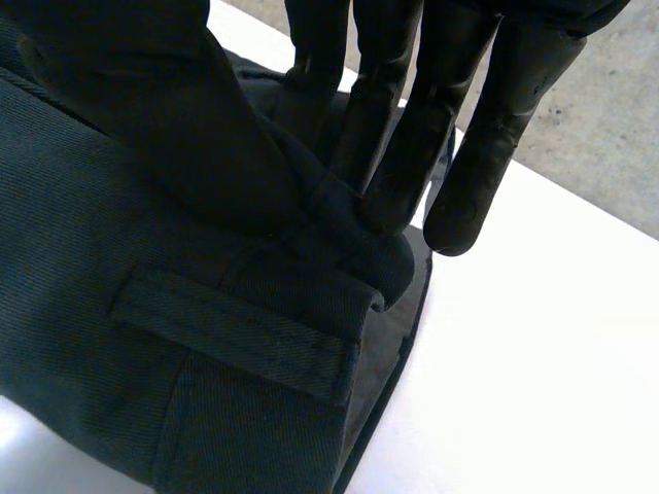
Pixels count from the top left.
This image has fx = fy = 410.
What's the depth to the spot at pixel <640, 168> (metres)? It's roughly 0.50 metres from the lens.
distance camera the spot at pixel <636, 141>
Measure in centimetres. Around 49 centimetres.
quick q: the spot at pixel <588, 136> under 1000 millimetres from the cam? Yes
